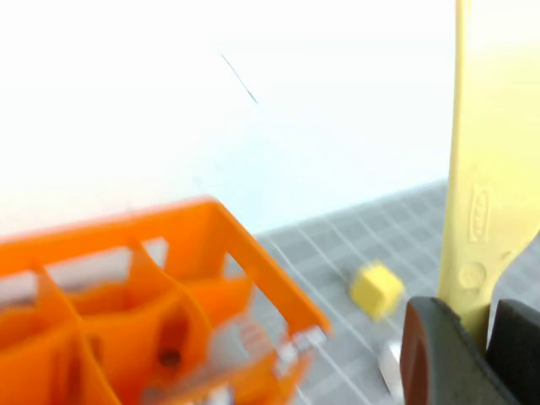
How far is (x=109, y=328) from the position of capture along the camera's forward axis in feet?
0.98

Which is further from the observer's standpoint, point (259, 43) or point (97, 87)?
point (259, 43)

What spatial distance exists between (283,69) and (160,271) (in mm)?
219

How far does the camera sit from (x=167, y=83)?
1.282 feet

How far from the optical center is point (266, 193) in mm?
547

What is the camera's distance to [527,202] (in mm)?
114

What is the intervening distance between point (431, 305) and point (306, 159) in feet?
1.50

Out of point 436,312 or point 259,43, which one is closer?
point 436,312

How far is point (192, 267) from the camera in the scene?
0.42 meters

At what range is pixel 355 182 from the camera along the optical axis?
65.5 cm

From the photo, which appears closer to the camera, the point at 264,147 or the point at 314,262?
the point at 264,147

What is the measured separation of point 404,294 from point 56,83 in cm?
43.7

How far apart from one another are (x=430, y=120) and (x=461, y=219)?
0.61 m

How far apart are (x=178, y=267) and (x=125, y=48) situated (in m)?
0.17

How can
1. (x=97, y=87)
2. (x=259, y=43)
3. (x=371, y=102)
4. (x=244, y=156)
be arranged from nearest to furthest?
(x=97, y=87)
(x=259, y=43)
(x=244, y=156)
(x=371, y=102)

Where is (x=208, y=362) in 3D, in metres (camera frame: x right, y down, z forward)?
(-0.050, 0.130, 0.438)

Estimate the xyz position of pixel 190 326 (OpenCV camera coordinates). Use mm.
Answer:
(-52, 77, 340)

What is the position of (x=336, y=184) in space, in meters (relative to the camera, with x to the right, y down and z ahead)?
(0.084, -0.033, 0.627)

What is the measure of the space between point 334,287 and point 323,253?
2.23 inches

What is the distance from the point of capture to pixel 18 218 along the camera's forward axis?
14.97 inches

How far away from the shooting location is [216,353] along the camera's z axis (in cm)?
45.0

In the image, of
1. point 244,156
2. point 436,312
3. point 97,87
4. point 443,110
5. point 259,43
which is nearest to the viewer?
point 436,312

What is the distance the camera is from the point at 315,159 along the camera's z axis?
569 mm
